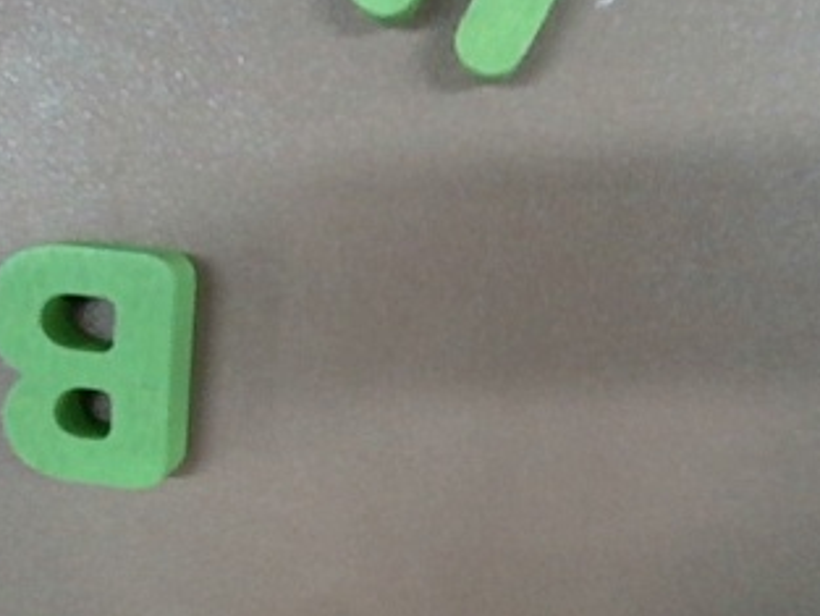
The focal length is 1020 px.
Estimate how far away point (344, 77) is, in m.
0.13
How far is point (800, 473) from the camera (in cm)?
14.1
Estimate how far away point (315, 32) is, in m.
0.13
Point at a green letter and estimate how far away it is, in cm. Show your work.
Location: (66, 368)
Endpoints: (81, 482), (94, 246)
Size in the image = sqrt((94 - 81)**2 + (482 - 246)**2) = 236 px
Real size ~ 3.1 cm
Distance from the camera = focal length * real size / size in the image = 1020 * 3.1 / 236 = 13.4 cm
